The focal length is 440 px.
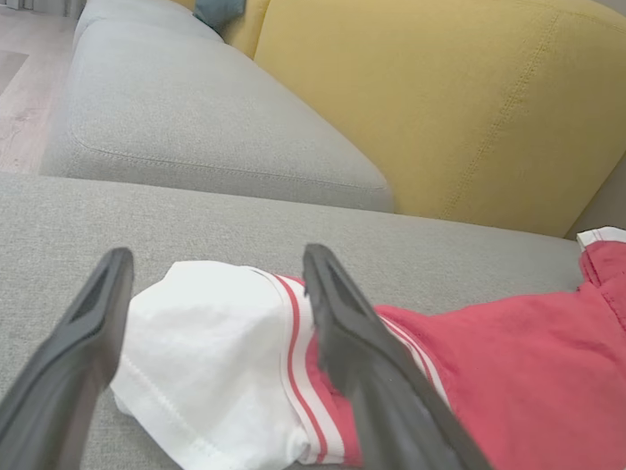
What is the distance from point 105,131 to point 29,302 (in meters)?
0.395

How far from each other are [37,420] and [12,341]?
0.619 feet

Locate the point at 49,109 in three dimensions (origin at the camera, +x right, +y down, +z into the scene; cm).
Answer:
(-93.5, -45.4, 139.6)

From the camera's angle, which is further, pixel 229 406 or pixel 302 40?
pixel 302 40

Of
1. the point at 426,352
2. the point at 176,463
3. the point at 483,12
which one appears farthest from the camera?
the point at 483,12

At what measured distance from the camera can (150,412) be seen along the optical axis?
190mm

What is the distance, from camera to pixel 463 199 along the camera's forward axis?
76.2cm

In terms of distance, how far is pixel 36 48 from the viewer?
6.531ft

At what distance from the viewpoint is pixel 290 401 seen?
0.721 feet

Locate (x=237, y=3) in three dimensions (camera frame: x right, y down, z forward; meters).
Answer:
(-0.285, -0.906, 1.649)

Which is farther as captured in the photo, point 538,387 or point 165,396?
point 538,387

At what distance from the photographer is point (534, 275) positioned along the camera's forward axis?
1.664ft

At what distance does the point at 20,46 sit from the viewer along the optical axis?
1941 millimetres

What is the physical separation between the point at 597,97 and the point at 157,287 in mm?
746

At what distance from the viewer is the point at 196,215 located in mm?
386

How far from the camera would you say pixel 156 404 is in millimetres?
191

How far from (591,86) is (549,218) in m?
0.229

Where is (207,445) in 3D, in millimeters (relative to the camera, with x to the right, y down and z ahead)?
(-47, 95, 193)

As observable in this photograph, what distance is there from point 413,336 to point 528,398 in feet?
0.236

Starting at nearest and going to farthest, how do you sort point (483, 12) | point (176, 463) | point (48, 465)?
point (48, 465), point (176, 463), point (483, 12)

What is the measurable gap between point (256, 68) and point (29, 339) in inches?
46.72

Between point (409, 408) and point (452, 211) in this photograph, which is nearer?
point (409, 408)

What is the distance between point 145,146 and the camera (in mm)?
563
